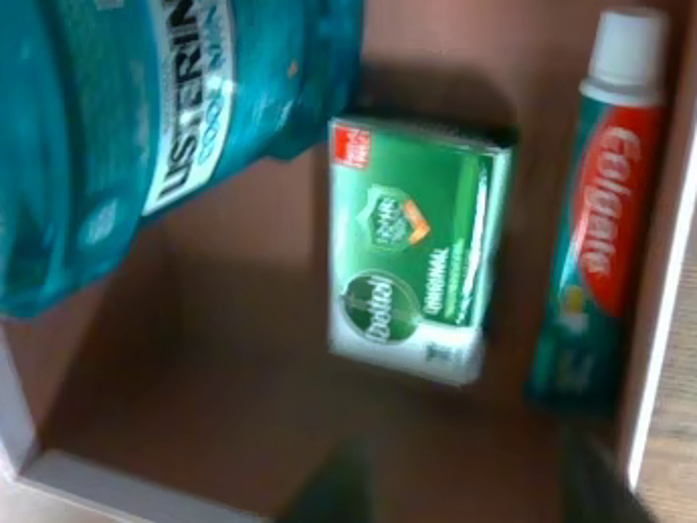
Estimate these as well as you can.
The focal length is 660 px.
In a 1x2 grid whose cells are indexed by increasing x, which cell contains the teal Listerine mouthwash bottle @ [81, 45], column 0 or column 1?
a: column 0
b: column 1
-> a
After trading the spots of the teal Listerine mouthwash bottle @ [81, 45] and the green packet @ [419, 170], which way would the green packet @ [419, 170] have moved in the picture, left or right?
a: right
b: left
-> b
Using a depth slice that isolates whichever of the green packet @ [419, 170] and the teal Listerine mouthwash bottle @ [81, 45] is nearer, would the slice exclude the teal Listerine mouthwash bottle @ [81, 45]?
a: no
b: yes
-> a
